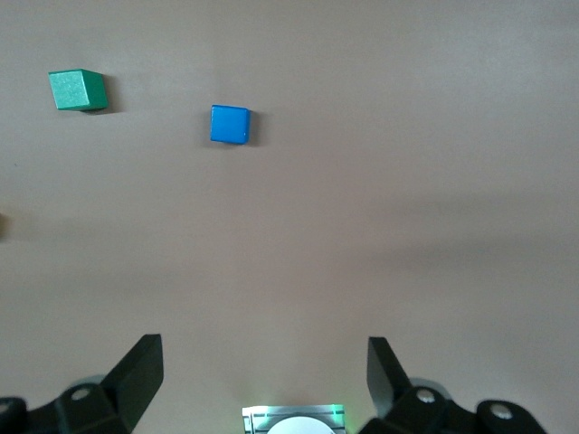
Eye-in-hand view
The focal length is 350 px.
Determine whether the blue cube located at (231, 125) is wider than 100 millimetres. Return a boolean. False
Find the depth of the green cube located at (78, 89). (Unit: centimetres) Maybe 48.0 centimetres.
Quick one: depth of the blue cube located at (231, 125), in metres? It's roughly 0.490 metres from the lens.
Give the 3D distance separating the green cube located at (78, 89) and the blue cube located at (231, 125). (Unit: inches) Straight line: 8.5 inches.
